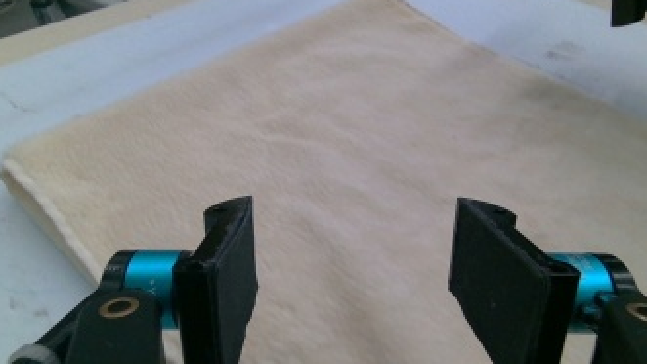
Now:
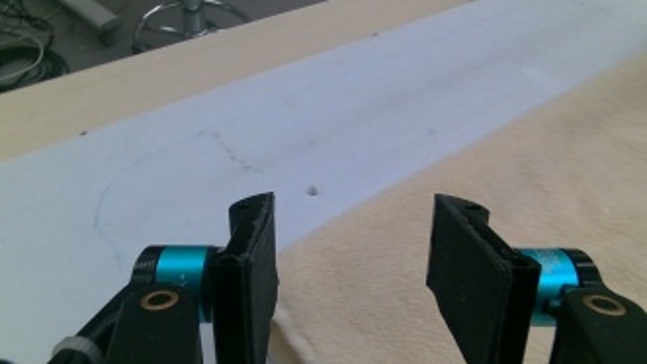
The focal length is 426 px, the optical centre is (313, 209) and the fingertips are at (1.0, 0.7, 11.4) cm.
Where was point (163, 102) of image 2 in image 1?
out of view
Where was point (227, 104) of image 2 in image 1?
[14, 73]
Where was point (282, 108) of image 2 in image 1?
[60, 71]
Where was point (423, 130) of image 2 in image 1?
[173, 70]
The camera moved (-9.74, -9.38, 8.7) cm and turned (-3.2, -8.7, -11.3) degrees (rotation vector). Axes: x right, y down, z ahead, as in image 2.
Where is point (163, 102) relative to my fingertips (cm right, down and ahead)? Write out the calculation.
In image 1: out of view, so can't triangulate
Depth by eye ~ 24.7 cm
Right of the camera = (x - centre x) * depth / focal length = (163 - 313) * 24.7 / 426 = -8.7 cm
Down from the camera = (y - centre y) * depth / focal length = (102 - 209) * 24.7 / 426 = -6.2 cm
Offset = (right, down, depth) - fingertips = (-8.7, -6.2, 24.7) - (1.0, 0.7, 11.4) = (-9.7, -6.9, 13.3) cm
Between the fingers? no
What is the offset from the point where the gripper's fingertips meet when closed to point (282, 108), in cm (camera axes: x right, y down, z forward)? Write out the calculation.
In image 1: (60, 71)
Lens distortion: small
Corrected for the turn = (60, 71) rotated by (3.2, 8.7, 11.3) degrees = (168, 16)
Disparity in x = 168 - 282 = -114 px
Pixels from centre = 168 - 313 = -145 px
Depth = (focal length * move right - pixels from centre * move ahead) / disparity = (426 * (-9.74) - (-145) * 8.7) / (-114) = (-4149.24 - (-1261.5)) / (-114) = -2887.74 / (-114) = 25.3 cm
Right of the camera = (x - centre x) * depth / focal length = (282 - 313) * 25.3 / 426 = -1.8 cm
Down from the camera = (y - centre y) * depth / focal length = (108 - 209) * 25.3 / 426 = -6.0 cm
Offset = (right, down, depth) - fingertips = (-1.8, -6.0, 25.3) - (1.0, 0.7, 11.4) = (-2.8, -6.7, 13.9) cm
Between the fingers? no
